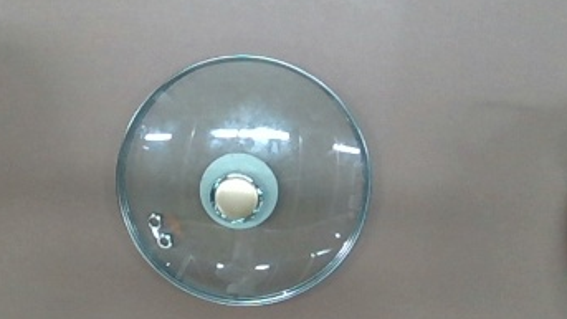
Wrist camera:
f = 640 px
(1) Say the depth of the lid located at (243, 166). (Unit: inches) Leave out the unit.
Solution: 22.3
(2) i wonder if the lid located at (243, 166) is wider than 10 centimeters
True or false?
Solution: True.
